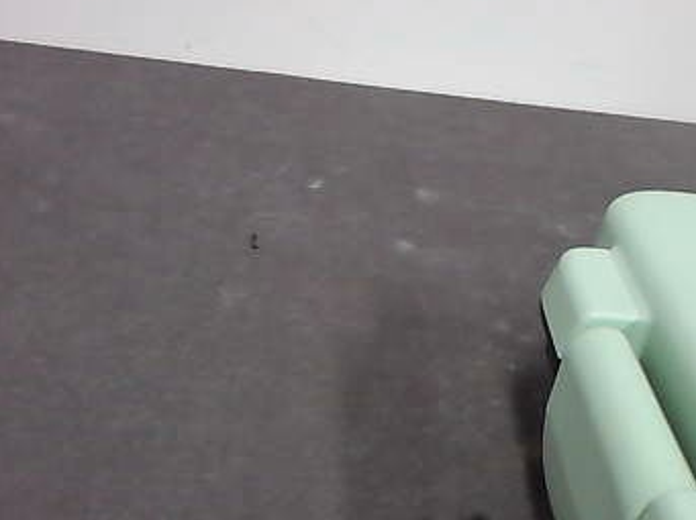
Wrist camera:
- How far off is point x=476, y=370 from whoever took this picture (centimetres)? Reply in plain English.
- Looking through the camera, point x=476, y=370 is about 38.6 centimetres away.
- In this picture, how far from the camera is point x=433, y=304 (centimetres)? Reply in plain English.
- From the viewpoint of this photo, point x=433, y=304 is 43.1 centimetres away.
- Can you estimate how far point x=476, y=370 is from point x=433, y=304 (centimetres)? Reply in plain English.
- As the crow flies, point x=433, y=304 to point x=476, y=370 is 5.4 centimetres.
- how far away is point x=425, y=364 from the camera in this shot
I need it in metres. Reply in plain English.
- The distance from the camera to point x=425, y=364 is 0.385 metres.
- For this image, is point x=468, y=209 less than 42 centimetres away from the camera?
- No.
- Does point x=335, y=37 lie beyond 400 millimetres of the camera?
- Yes.
